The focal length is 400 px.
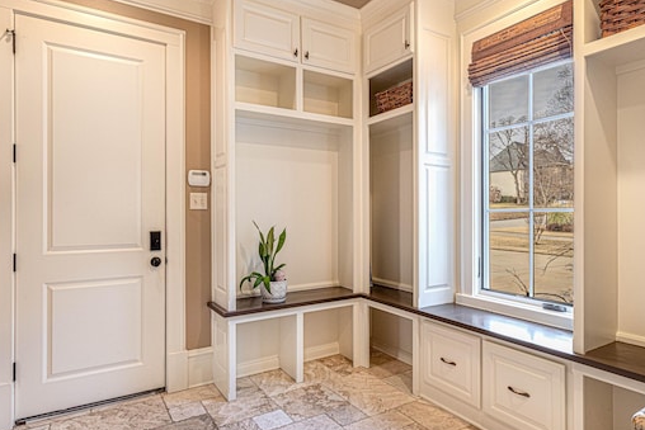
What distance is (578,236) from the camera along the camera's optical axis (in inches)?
66.5

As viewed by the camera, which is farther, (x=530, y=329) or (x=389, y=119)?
(x=389, y=119)

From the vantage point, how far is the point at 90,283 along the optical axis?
2536 mm

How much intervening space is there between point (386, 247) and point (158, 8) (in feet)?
7.87

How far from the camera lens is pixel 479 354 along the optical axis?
208 cm

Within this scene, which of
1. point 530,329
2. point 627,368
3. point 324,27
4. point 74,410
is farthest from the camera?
point 324,27

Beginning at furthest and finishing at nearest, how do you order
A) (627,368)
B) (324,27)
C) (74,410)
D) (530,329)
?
(324,27)
(74,410)
(530,329)
(627,368)

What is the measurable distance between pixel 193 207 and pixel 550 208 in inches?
89.4

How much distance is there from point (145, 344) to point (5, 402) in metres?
0.72

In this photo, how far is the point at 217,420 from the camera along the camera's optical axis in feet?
7.57

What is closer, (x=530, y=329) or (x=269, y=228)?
(x=530, y=329)

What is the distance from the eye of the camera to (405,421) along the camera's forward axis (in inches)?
86.6

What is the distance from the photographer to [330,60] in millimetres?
2972

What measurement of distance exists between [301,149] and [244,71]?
2.28 ft

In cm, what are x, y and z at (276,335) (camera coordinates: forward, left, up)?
(310, 35, -94)

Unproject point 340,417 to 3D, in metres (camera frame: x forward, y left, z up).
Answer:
(2.27, -0.11, -1.19)

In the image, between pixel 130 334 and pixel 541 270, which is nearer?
pixel 541 270

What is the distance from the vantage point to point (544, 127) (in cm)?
222

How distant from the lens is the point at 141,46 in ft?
8.87

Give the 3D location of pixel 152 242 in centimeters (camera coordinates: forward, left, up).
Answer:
(270, 111, -19)

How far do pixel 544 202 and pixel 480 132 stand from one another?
64 centimetres

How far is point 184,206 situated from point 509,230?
2.15 meters

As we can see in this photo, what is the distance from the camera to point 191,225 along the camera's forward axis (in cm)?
281
